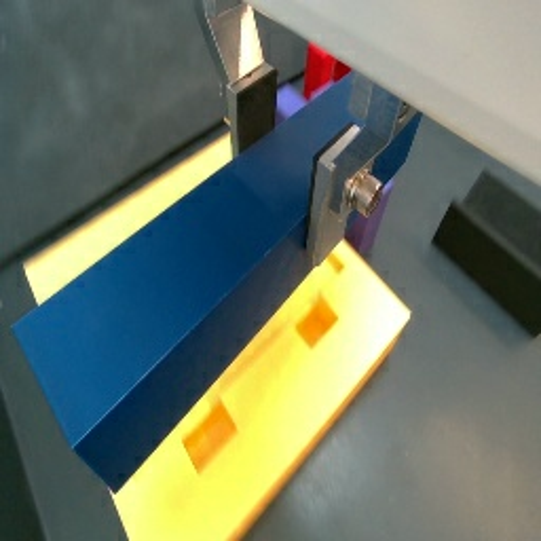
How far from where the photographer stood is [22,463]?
254 millimetres

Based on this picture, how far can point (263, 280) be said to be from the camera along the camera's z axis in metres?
0.135

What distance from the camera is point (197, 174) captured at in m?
0.330

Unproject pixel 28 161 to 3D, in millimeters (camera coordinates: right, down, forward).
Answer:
(-243, -86, 338)

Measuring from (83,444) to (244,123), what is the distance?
0.383 feet

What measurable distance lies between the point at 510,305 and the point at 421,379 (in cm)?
11.6

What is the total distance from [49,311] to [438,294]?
341mm

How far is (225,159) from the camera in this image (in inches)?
13.45

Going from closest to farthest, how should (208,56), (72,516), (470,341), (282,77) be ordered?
(72,516) < (470,341) < (208,56) < (282,77)

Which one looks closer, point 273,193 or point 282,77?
point 273,193

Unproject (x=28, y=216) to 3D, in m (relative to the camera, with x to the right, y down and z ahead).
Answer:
(-0.247, -0.044, 0.343)

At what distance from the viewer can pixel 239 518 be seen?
0.200 meters

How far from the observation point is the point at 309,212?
0.458ft

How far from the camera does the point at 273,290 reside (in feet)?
0.487

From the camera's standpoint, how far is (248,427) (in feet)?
0.734

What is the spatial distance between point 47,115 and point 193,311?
338 mm

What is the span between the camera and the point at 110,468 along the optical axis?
4.30 inches

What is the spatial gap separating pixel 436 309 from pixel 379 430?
11.8 centimetres

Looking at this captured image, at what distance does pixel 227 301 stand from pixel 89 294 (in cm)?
4.7

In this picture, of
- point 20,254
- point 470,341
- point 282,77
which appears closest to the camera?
point 470,341

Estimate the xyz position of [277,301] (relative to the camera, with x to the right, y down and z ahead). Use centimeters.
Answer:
(0.7, 1.0, 15.9)

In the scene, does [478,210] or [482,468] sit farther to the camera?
[478,210]
